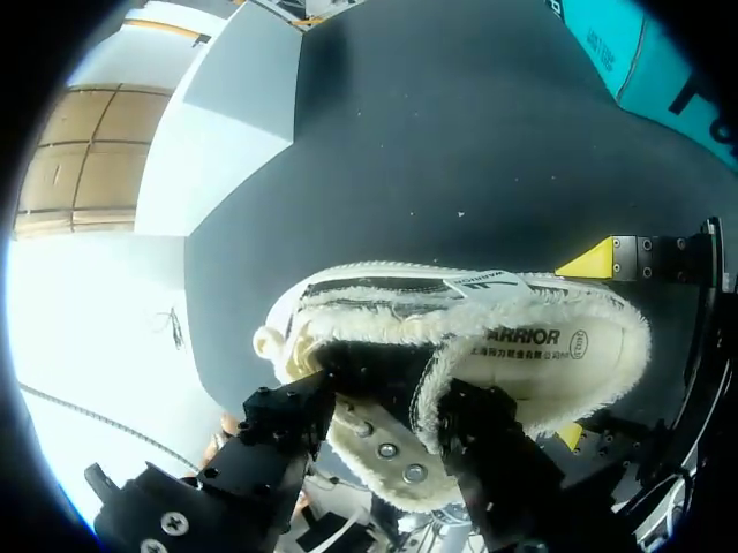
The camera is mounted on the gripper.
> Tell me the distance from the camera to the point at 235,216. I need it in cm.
The depth is 28.5 centimeters.
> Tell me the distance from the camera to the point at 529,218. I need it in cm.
The depth is 13.1 centimeters.
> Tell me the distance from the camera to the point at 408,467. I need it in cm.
The depth is 8.7 centimeters.
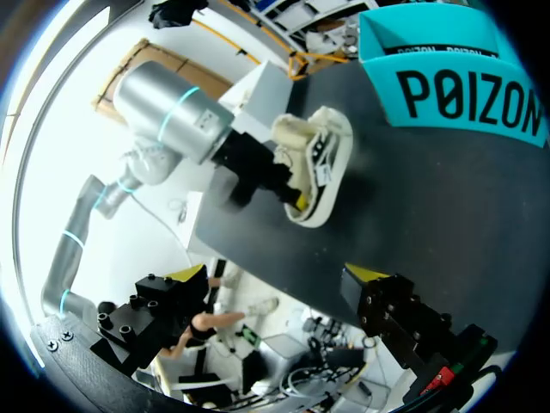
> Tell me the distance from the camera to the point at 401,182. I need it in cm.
The depth is 24.2 centimeters.
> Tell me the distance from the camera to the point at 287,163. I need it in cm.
The depth is 35.0 centimeters.
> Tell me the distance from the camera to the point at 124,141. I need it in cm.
The depth is 106.5 centimeters.
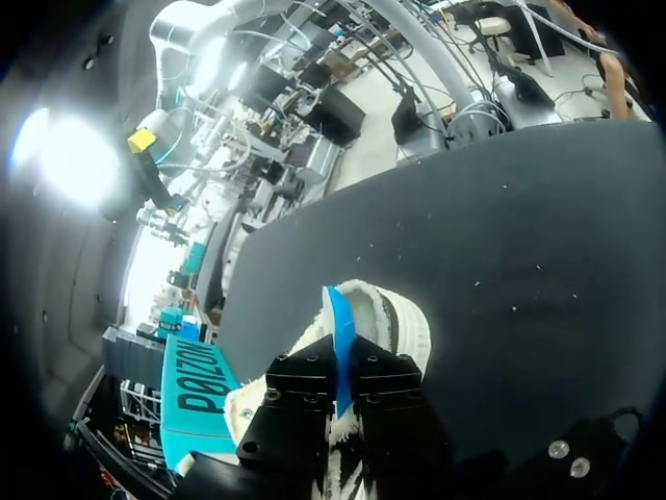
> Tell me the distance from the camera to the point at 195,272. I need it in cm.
The depth is 228.2 centimeters.
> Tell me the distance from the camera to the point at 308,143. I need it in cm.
The depth is 180.1 centimeters.
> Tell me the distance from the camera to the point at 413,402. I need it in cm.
The depth is 6.8 centimeters.
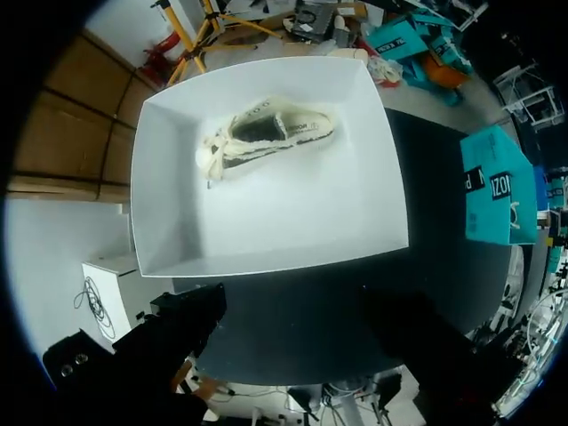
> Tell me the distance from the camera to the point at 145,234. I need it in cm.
The depth is 22.9 centimeters.
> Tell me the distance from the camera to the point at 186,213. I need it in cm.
The depth is 35.0 centimeters.
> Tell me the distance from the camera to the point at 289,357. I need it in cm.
The depth is 33.8 centimeters.
